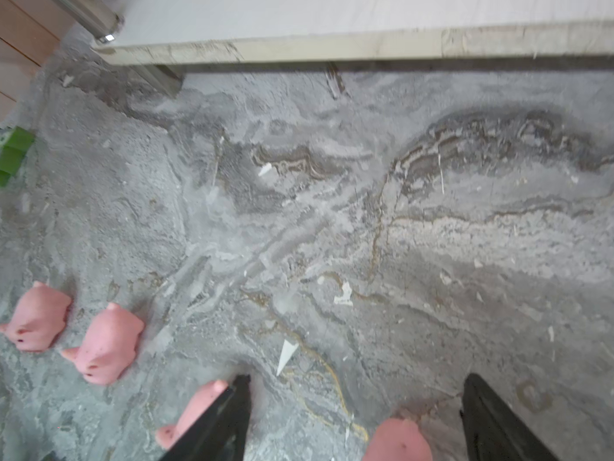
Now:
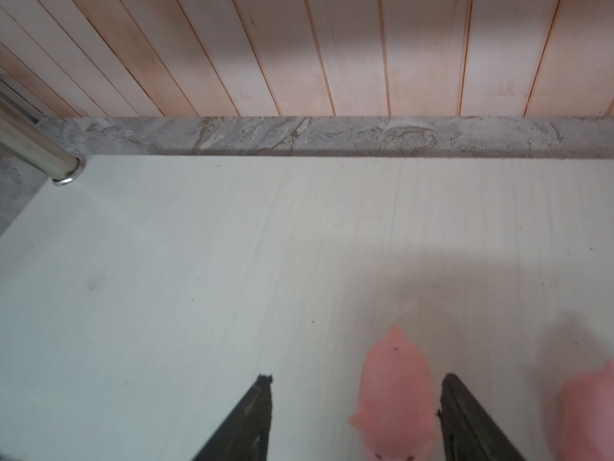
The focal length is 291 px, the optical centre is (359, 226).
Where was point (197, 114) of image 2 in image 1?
out of view
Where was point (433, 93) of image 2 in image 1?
out of view
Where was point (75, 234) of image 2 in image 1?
out of view
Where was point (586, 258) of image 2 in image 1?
out of view
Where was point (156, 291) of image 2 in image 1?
out of view
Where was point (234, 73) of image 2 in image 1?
out of view
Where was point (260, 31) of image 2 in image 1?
out of view
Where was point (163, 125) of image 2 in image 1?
out of view
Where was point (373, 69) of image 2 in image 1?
out of view
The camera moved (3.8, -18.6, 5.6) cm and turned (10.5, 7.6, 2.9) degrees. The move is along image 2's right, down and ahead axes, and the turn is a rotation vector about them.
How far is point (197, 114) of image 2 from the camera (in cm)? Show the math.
Same point in image 1: out of view, so can't triangulate
Depth ≈ 42.6 cm
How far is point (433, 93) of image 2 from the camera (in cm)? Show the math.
Same point in image 1: out of view, so can't triangulate
Depth ≈ 30.9 cm
